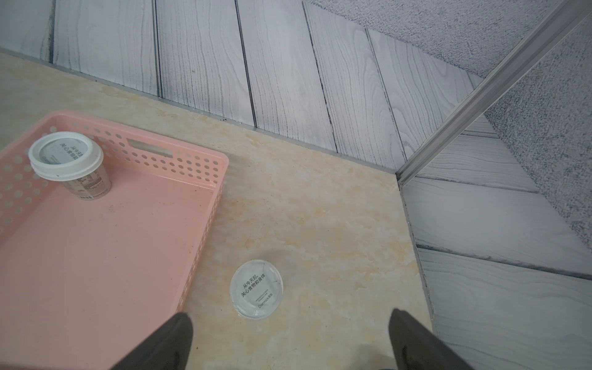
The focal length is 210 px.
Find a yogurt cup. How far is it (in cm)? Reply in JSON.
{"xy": [64, 154], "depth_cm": 27.8}
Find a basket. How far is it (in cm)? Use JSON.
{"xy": [99, 261], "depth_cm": 28.4}
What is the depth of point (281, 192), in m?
0.440
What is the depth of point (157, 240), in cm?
31.8
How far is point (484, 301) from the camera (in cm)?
37.5
